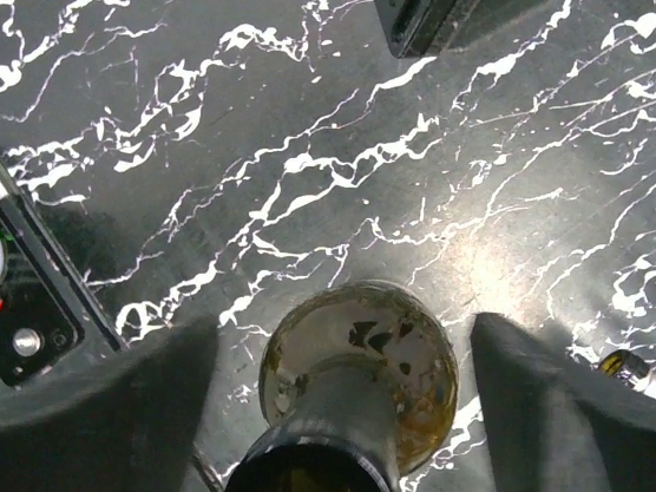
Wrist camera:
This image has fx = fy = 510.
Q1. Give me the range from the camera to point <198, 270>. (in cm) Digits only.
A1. 38.9

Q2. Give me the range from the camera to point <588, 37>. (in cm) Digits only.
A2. 35.7

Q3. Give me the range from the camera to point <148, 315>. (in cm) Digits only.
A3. 39.3

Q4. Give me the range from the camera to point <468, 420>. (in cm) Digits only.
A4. 35.5

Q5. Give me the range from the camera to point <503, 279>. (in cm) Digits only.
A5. 35.7

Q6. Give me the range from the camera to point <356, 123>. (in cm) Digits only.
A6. 37.8

